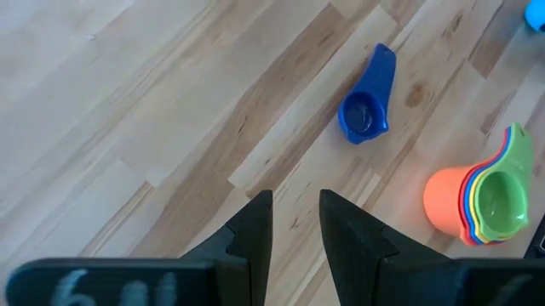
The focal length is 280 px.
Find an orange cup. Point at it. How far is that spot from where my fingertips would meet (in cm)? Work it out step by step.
Where the fingertips would meet: pixel (299, 203), depth: about 11.0 cm
Orange cup: pixel (441, 191), depth: about 29.5 cm
Forward = object depth - fingertip depth = 29.5 - 11.0 = 18.5 cm
Right of the fingertips: about 17.0 cm
Down from the fingertips: about 2.0 cm
Total distance = sqrt(forward^2 + right^2 + down^2) = sqrt(18.5^2 + 17.0^2 + 2.0^2) = 25.2 cm
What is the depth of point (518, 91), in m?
0.382
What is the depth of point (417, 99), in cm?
33.7
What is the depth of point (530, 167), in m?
0.285
